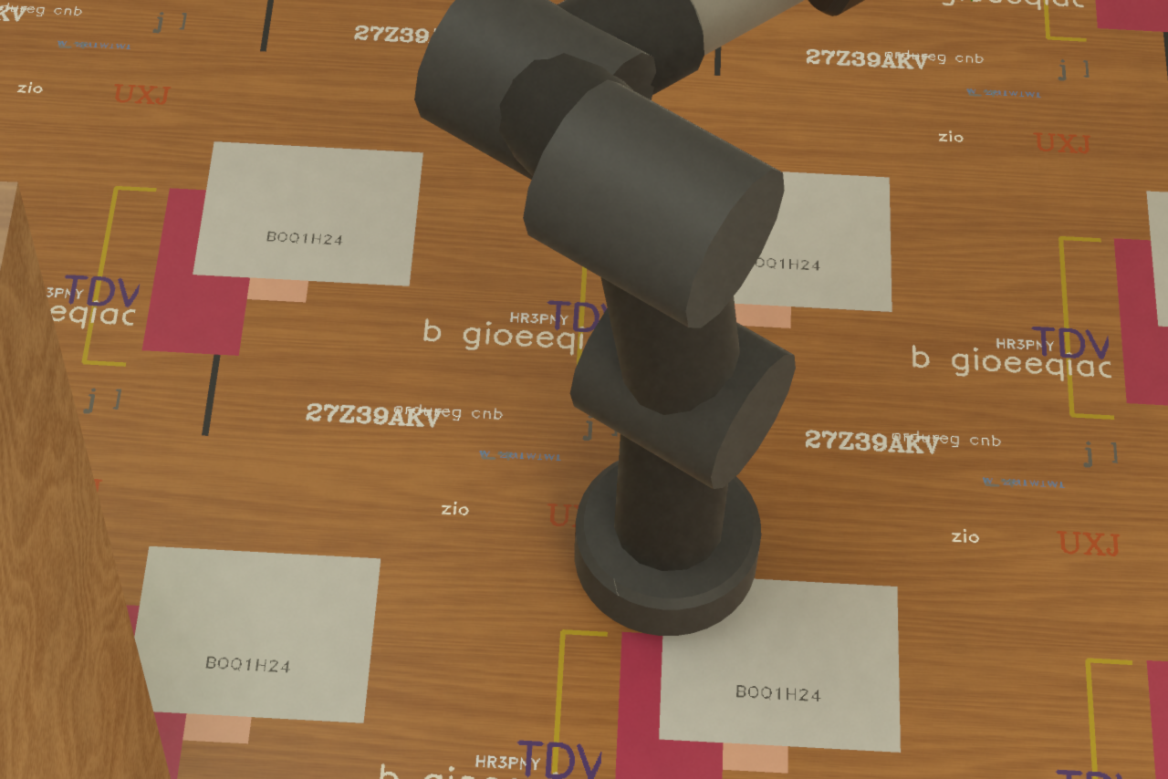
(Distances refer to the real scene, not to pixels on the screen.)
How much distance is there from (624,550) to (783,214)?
0.25 meters

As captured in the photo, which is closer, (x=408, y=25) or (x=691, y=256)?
(x=691, y=256)

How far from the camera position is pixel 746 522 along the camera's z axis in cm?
128.4

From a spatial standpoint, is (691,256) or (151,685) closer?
(691,256)

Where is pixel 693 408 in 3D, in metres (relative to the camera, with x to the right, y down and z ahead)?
(0.047, 0.008, 1.138)

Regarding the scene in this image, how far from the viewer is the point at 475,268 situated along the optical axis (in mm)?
1407

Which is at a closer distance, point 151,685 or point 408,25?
point 151,685

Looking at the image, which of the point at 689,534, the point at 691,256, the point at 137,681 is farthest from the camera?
the point at 689,534

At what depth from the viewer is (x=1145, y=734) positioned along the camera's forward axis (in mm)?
1265

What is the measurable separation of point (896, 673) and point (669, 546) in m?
0.13

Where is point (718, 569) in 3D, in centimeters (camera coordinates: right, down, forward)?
(6.5, 8.7, 126.9)

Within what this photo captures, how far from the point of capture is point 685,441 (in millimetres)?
1145

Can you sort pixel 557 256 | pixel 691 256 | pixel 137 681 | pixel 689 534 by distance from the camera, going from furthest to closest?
pixel 557 256
pixel 689 534
pixel 691 256
pixel 137 681

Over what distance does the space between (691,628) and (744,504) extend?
66mm

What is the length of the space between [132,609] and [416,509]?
15.0 cm

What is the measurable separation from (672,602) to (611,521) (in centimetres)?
5.3

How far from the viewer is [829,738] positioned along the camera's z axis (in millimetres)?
1260

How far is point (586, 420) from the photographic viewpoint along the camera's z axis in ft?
4.45

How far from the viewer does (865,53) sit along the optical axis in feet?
4.91

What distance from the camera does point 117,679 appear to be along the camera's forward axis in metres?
0.83

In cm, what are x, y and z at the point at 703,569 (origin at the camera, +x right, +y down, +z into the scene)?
(5.8, 8.7, 126.9)

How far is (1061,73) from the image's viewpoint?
4.895 ft

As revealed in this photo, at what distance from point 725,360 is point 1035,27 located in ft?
1.58
